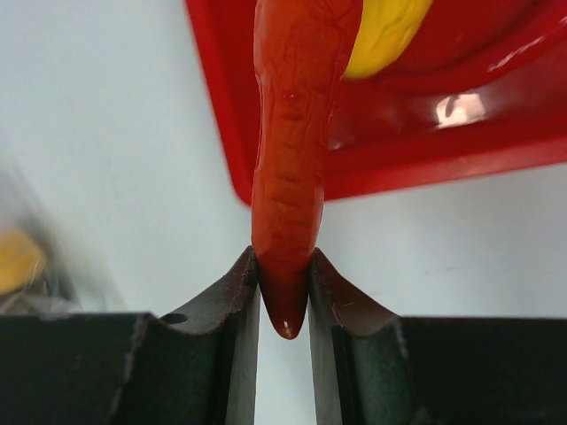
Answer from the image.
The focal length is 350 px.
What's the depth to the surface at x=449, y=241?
Maybe 27.7cm.

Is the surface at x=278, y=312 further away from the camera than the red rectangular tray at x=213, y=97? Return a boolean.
false

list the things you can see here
gripper fingers, orange-red carrot-like object, red tray, yellow item, pale surface, blurry item at left

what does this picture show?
a dark gripper is holding a long orange-red item that looks like a carrot, with a red tray on a pale surface behind it.

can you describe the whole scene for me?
two dark gripper fingers are pinching the tapered end of a long, shiny orange-red object over a whitish surface. behind it is a red tray with something yellow inside. at the left edge there's a blurry, see-through looking item with a yellowish patch.

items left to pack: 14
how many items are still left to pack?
there are 14 items left to pack.

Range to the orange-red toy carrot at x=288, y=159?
It's 11.8cm away.

